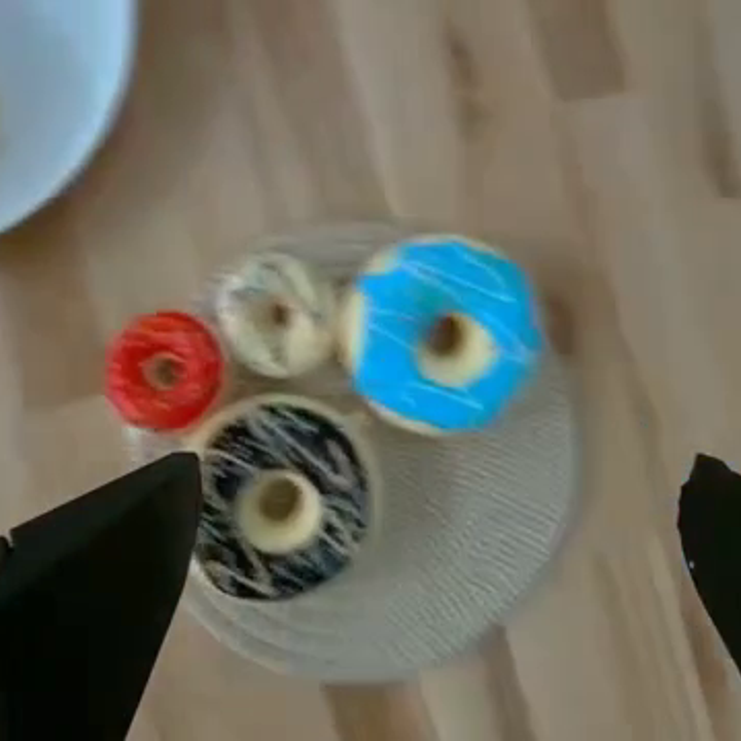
<question>To give the small white donut at (274,315) more sideways clearance from the blue donut at (443,338), which way should the small white donut at (274,315) be slid in the image, left or right?</question>
<answer>left</answer>
<question>If columns are counted from the image's right edge, is the small white donut at (274,315)'s column number minus the blue donut at (443,338)'s negative or positive?</question>
<answer>positive</answer>
